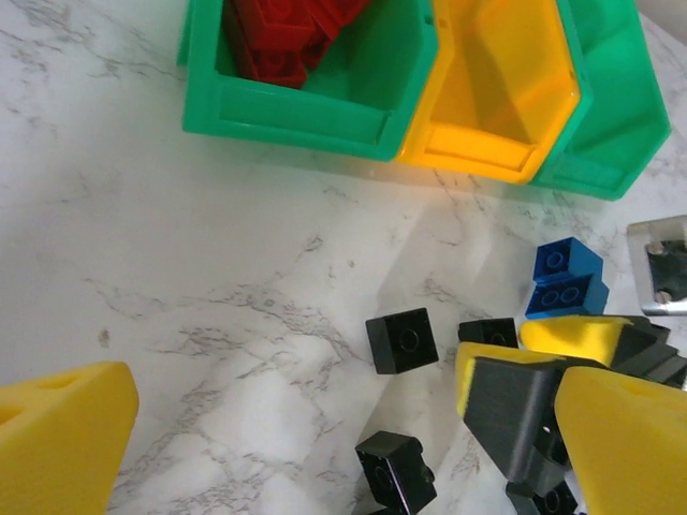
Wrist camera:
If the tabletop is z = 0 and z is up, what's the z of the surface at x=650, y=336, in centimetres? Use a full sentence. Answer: Measured up from the tabletop, the surface at x=650, y=336 is at 9.4cm.
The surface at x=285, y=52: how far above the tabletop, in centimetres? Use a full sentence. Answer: Relative to the tabletop, the height of the surface at x=285, y=52 is 2.7cm.
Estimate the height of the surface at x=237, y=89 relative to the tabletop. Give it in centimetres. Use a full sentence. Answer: The surface at x=237, y=89 is 4.5cm above the tabletop.
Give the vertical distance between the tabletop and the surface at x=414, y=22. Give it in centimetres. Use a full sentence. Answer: Relative to the tabletop, the height of the surface at x=414, y=22 is 7.4cm.
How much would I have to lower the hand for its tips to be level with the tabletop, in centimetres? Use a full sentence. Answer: To bring its tips level with the tabletop, the hand must descend 12.8cm.
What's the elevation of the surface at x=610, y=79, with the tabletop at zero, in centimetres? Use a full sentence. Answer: Measured up from the tabletop, the surface at x=610, y=79 is at 4.9cm.
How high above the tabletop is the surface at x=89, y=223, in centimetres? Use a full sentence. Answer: Measured up from the tabletop, the surface at x=89, y=223 is at 0.0cm.
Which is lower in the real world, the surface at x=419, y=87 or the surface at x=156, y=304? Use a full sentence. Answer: Of the surface at x=419, y=87 and the surface at x=156, y=304, the surface at x=156, y=304 is lower.
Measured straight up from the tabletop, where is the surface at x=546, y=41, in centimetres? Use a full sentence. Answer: Measured up from the tabletop, the surface at x=546, y=41 is at 6.9cm.
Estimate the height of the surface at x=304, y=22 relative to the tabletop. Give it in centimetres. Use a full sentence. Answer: Measured up from the tabletop, the surface at x=304, y=22 is at 4.6cm.
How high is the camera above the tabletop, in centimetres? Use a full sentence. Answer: The lens's height over the tabletop is 21.6cm.
